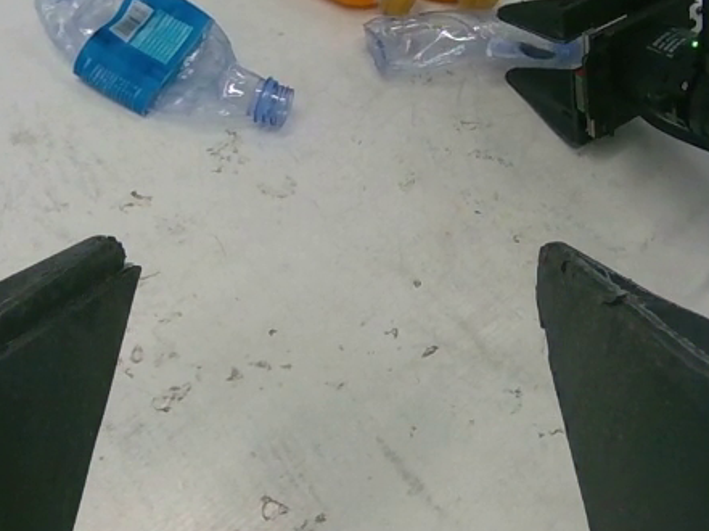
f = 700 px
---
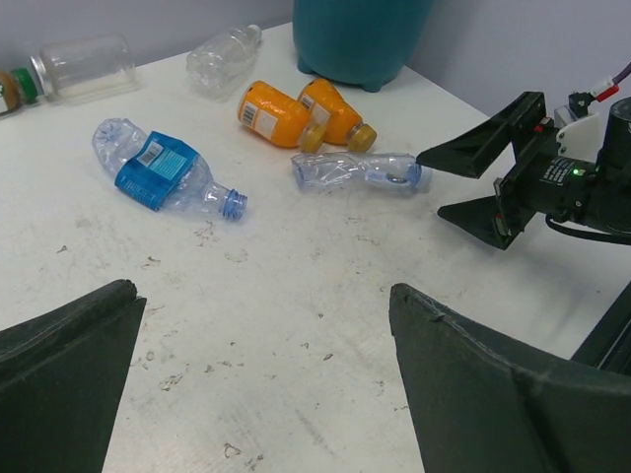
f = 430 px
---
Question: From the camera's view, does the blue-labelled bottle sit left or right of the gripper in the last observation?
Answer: left

